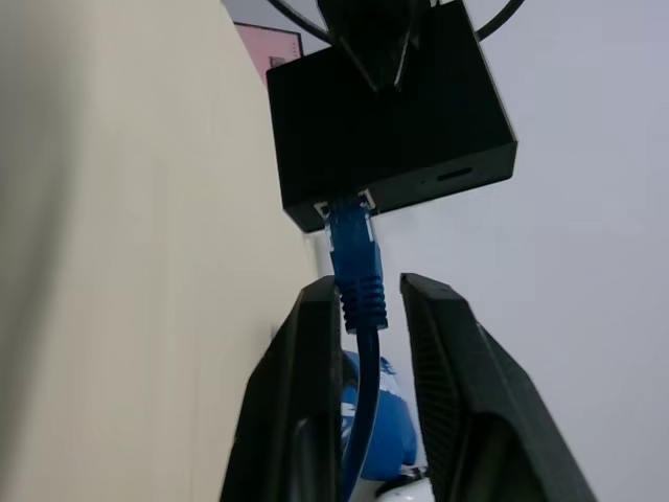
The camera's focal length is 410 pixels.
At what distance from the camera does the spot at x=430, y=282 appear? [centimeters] About 9.2 centimetres.
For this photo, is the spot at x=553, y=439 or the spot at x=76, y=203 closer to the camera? The spot at x=553, y=439, it seems.
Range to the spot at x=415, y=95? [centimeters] The camera is 10.7 centimetres from the spot at x=415, y=95.
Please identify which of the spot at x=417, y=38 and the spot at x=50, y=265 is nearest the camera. The spot at x=417, y=38 is closer to the camera.
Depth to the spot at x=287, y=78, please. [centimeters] 12.4 centimetres.
